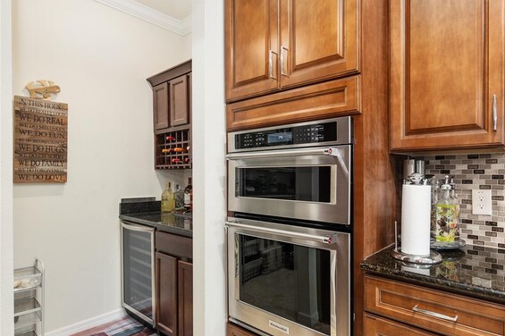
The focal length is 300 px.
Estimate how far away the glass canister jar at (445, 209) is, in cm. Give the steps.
Endpoints: (447, 175), (446, 243)
True size ≈ 32.3 cm
Size in pixels = √((447 − 446)² + (243 − 175)²) = 68 px
Depth = focal length × true size / size in pixels = 300 × 32.3 / 68 = 142.5 cm
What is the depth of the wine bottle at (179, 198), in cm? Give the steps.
Endpoints: (179, 184), (179, 209)
True size ≈ 25.9 cm
Size in pixels = 209 − 184 = 25 px
Depth = focal length × true size / size in pixels = 300 × 25.9 / 25 = 310.8 cm
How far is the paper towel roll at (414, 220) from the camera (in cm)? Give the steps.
Endpoints: (416, 184), (415, 255)
True size ≈ 29.5 cm
Size in pixels = √((416 − 415)² + (255 − 184)²) = 71 px
Depth = focal length × true size / size in pixels = 300 × 29.5 / 71 = 124.6 cm
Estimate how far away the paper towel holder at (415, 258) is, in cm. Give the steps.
Endpoints: (394, 226), (441, 261)
True size ≈ 23.7 cm
Size in pixels = √((441 − 394)² + (261 − 226)²) = 59 px
Depth = focal length × true size / size in pixels = 300 × 23.7 / 59 = 120.5 cm
